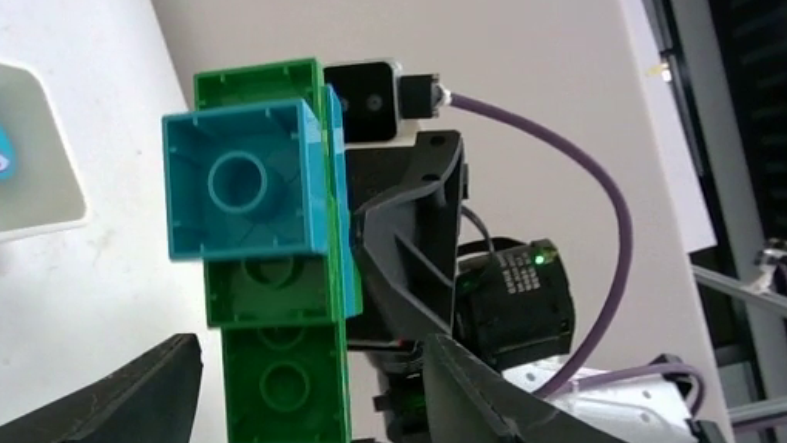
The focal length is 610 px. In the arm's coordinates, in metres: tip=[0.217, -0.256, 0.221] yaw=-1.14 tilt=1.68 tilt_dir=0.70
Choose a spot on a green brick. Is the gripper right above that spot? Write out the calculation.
Green brick: pixel (286, 383)
Spot straight below the gripper: (317, 346)
Gap right in the image ~ 0.005 m, ignoring height (the point only appears left of the landing spot because of the viewpoint)
Gap up in the image ~ -0.004 m
Image right, in the arm's axes = (cos(yaw), sin(yaw)) = (cos(-1.14), sin(-1.14)) = (0.418, -0.909)
Image up, in the arm's axes = (-sin(yaw), cos(yaw)) = (0.909, 0.418)
Move = gap right * image right + gap up * image up = 0.005 * (0.418, -0.909) + (-0.004) * (0.909, 0.418) = (-0.002, -0.006) m
Goal = tip + move = (0.217, -0.256) + (-0.002, -0.006) = (0.215, -0.262) m
Length of the move = sqrt((-0.002)**2 + (-0.006)**2) = 0.006 m
Lined up (within 0.02 m)? 0.006 < 0.02, so yes
